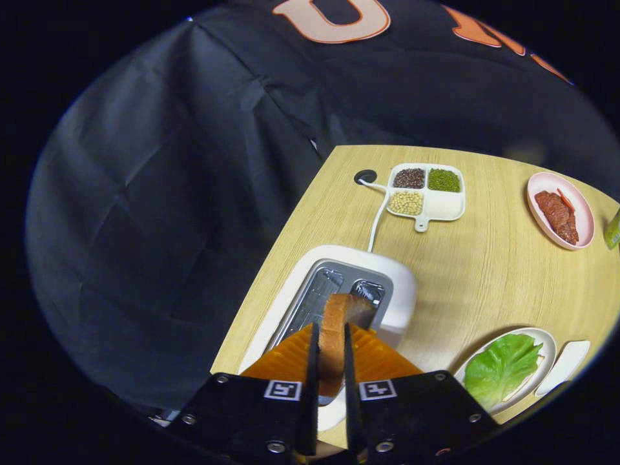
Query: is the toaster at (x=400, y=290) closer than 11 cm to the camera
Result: No.
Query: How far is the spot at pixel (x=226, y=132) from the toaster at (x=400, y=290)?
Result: 77.6 cm.
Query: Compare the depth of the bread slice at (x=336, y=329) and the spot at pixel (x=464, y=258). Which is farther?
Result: The spot at pixel (x=464, y=258).
